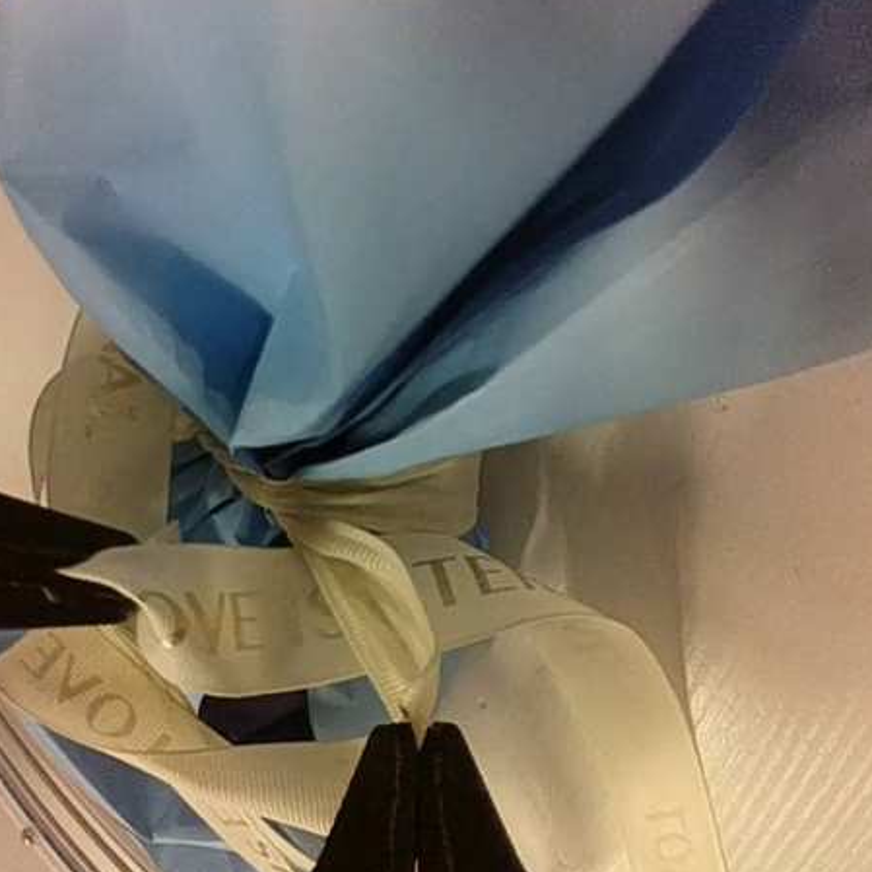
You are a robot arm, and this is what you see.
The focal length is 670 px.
Using the camera on the wrist, should the hand be nudged up or down to point right at the ribbon at pixel (389, 618)? up
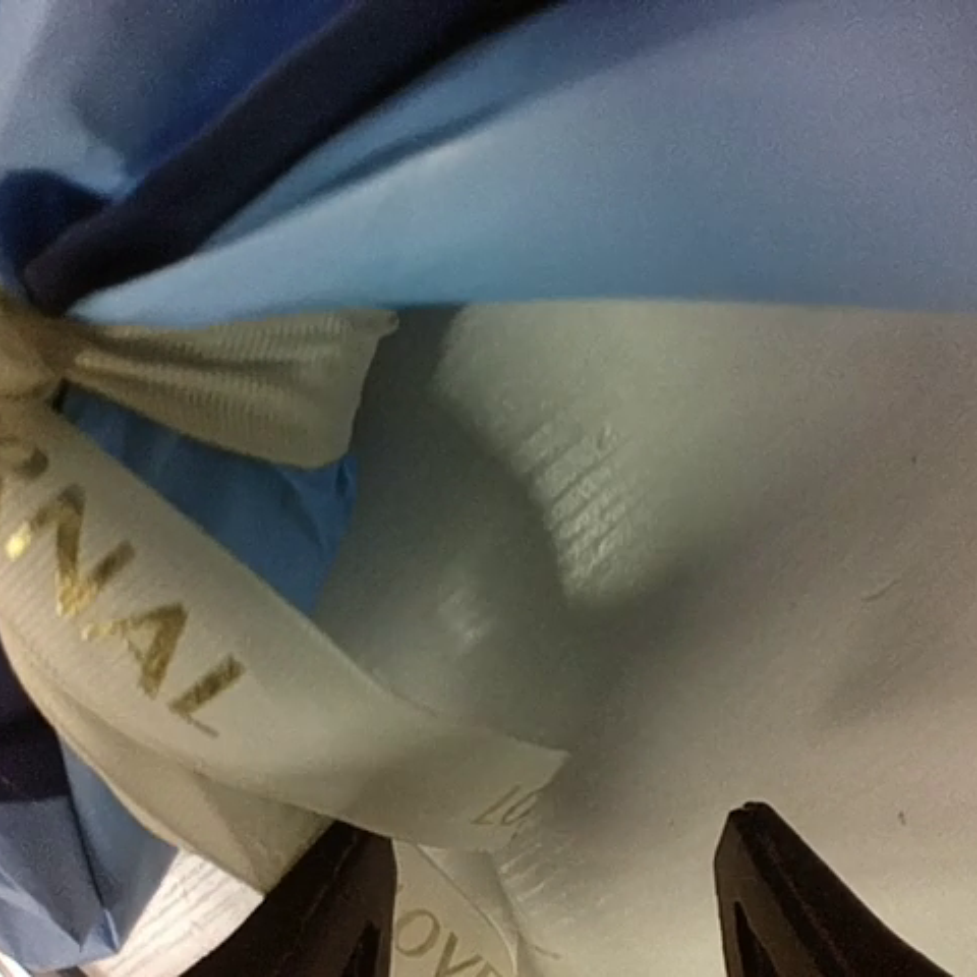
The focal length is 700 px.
Using the camera on the wrist, should the hand be nudged up or down to point right at the lettered ribbon at pixel (141, 642)? up
